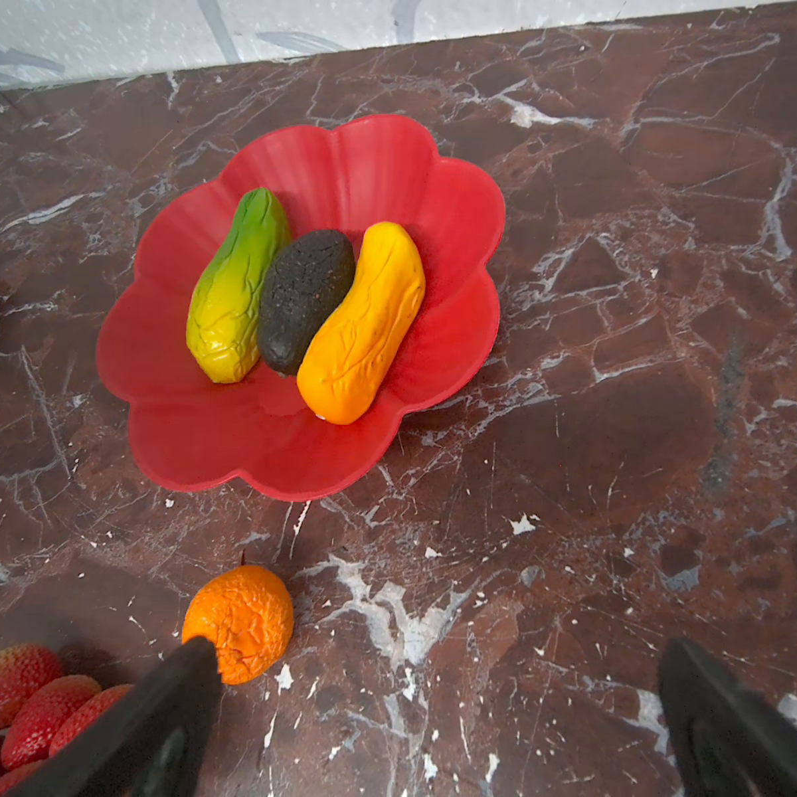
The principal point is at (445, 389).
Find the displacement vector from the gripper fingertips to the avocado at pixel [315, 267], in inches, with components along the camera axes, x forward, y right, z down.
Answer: 7.0, -2.8, -4.9
